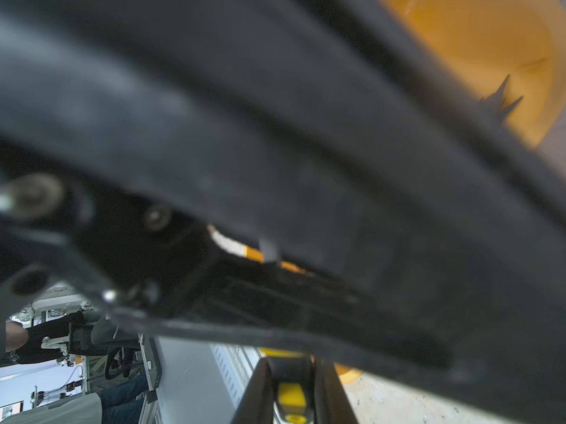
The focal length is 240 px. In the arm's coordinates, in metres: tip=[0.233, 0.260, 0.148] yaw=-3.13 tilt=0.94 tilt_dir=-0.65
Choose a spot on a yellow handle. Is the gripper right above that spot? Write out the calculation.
Yellow handle: at (290, 398)
Going straight down, the gripper lands at: (419, 297)
Gap right in the picture ≈ 0.011 m, ignoring height (the point only appears left of the landing spot because of the viewpoint)
Gap up in the picture ≈ -0.006 m
Picture right, in the arm's axes = (cos(yaw), sin(yaw)) = (cos(-3.13), sin(-3.13)) = (-1.000, -0.012)
Picture up, in the arm's axes = (-sin(yaw), cos(yaw)) = (0.012, -1.000)
Move = gap right * picture right + gap up * picture up = 0.011 * (-1.000, -0.012) + (-0.006) * (0.012, -1.000) = (-0.011, 0.006) m
Target = tip + move = (0.233, 0.260) + (-0.011, 0.006) = (0.222, 0.266) m
Distance to move = sqrt((-0.011)^2 + 0.006^2) = 0.013 m
Lined up (within 0.02 m)? 0.013 < 0.02, so yes
